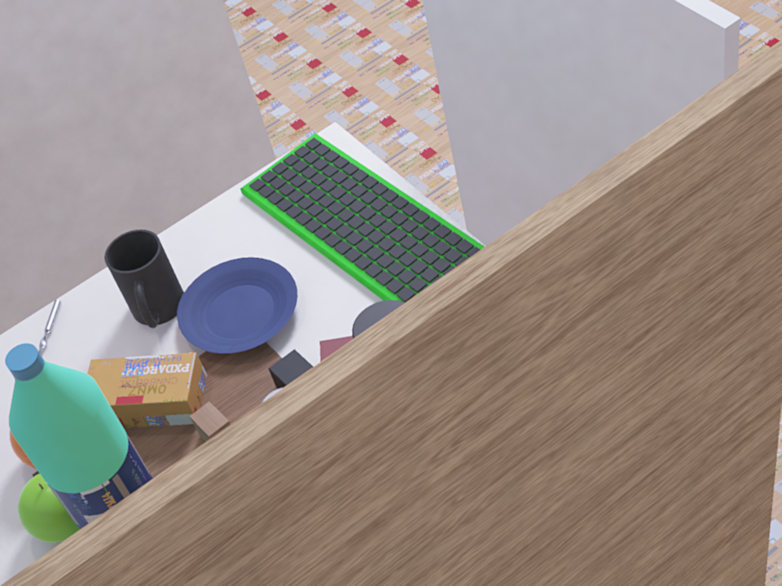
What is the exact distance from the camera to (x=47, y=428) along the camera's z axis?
1.16 meters

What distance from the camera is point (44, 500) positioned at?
133.0 cm

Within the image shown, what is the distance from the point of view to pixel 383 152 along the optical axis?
3001 millimetres

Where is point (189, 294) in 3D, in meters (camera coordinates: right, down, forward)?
(-0.241, 0.001, 1.552)

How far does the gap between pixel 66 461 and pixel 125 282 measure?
355mm

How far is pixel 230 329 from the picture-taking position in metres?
1.52

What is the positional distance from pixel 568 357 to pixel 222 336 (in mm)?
686

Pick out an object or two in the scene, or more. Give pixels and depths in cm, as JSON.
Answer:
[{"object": "mug", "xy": [147, 283], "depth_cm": 149.9}]

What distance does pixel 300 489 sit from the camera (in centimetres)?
80.1

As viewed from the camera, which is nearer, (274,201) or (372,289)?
(372,289)

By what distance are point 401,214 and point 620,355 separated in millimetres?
657

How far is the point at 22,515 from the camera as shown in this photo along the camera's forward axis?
1.34 m

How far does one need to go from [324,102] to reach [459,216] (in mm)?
539

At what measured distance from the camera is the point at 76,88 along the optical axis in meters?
1.80

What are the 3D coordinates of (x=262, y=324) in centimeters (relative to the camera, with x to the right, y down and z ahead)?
(-15.0, 3.7, 151.8)

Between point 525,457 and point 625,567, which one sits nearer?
point 525,457

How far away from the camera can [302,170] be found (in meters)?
1.66
